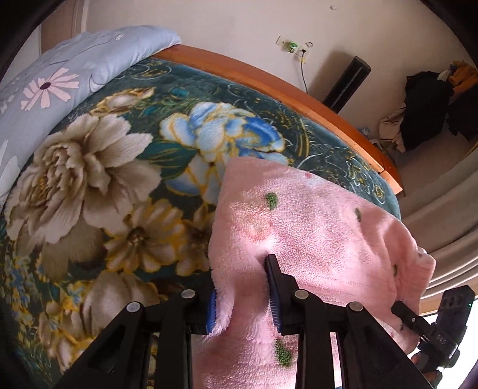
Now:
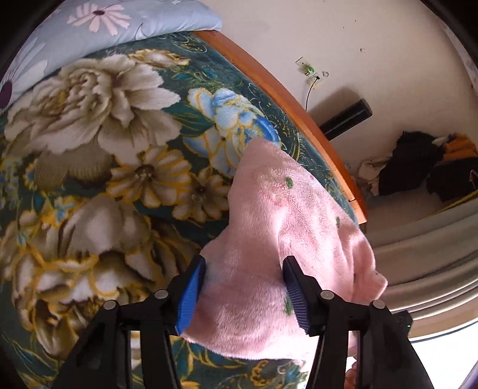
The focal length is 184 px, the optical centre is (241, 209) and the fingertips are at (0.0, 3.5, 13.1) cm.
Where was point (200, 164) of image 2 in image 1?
[192, 205]
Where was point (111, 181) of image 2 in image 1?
[108, 256]
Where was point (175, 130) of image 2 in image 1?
[155, 176]
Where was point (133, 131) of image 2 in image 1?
[113, 195]
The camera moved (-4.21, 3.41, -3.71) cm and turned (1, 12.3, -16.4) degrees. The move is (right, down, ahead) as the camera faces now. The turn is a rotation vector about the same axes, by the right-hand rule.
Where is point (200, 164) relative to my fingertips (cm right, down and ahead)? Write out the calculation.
Match in image 1: (192, 205)
Lens distortion: small
Corrected for the turn = (192, 205) rotated by (-1, -12.3, 16.4) degrees = (150, 187)
Disparity in x = 150 - 200 = -50 px
Pixels from centre = 150 - 241 = -91 px
Depth = (focal length * move right - pixels from centre * move ahead) / disparity = (184 * (-4.21) - (-91) * (-3.71)) / (-50) = (-774.64 - 337.61) / (-50) = -1112.25 / (-50) = 22.2 cm
Right of the camera: about -5.1 cm
Down from the camera: about -5.7 cm
Offset = (right, down, depth) - fingertips = (-5.1, -5.7, 22.2) - (0.0, 3.5, 13.1) = (-5.1, -9.2, 9.1) cm
Between the fingers? no
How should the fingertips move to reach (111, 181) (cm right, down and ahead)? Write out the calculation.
Match in image 1: (108, 256)
Lens distortion: too large to triangulate
Depth by eye: about 15.1 cm
Right of the camera: about -13.2 cm
Down from the camera: about -2.9 cm
Offset = (right, down, depth) - fingertips = (-13.2, -2.9, 15.1) - (0.0, 3.5, 13.1) = (-13.2, -6.4, 2.0) cm
Between the fingers? no
